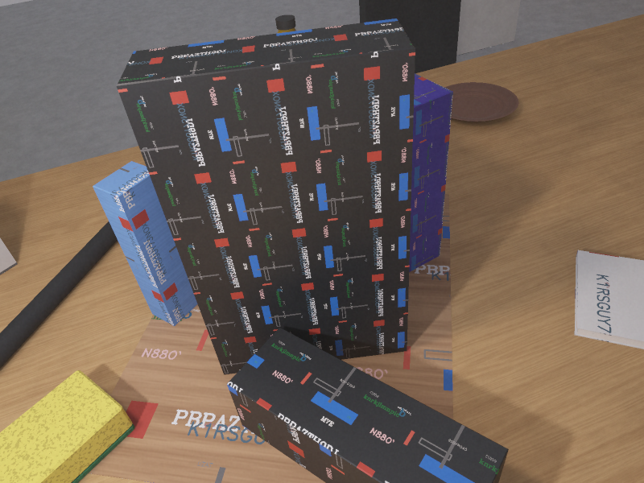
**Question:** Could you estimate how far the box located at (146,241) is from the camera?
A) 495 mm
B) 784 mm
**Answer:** A) 495 mm

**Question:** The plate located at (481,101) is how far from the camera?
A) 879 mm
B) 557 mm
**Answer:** A) 879 mm

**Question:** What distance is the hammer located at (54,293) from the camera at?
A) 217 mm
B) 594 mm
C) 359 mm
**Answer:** B) 594 mm

